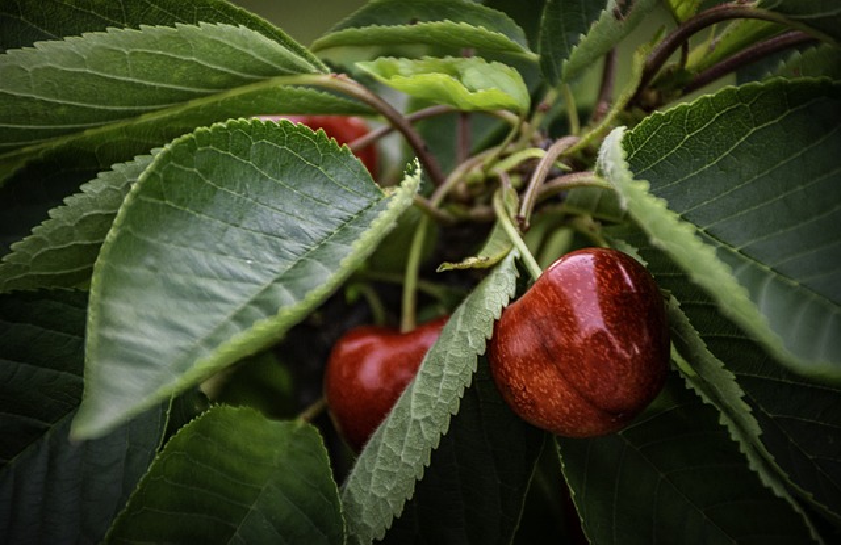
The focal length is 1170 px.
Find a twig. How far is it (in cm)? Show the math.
Position in the image: (748, 58)
Edges: (683, 87), (804, 33)
Span in the image = sqrt((804 - 683)^2 + (87 - 33)^2) = 133 px
Physical span ≈ 2.1 cm
Distance from the camera = focal length * physical span / span in the image = 1170 * 2.1 / 133 = 18.5 cm
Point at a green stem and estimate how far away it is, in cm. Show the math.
Position in the image: (413, 276)
Edges: (405, 331), (423, 214)
Span in the image = sqrt((423 - 405)^2 + (331 - 214)^2) = 118 px
Physical span ≈ 2.0 cm
Distance from the camera = focal length * physical span / span in the image = 1170 * 2.0 / 118 = 19.8 cm
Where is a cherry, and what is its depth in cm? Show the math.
Position in the image: (582, 346)
Edges: (531, 423), (639, 263)
Span in the image = sqrt((639 - 531)^2 + (423 - 263)^2) = 193 px
Physical span ≈ 2.5 cm
Distance from the camera = focal length * physical span / span in the image = 1170 * 2.5 / 193 = 15.2 cm
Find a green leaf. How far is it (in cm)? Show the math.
Position in the image: (224, 258)
Edges: (74, 423), (347, 150)
Span in the image = sqrt((347 - 74)^2 + (423 - 150)^2) = 386 px
Physical span ≈ 4.8 cm
Distance from the camera = focal length * physical span / span in the image = 1170 * 4.8 / 386 = 14.5 cm
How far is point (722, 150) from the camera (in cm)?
15.7
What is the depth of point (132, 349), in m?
0.134
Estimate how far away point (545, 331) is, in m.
0.152
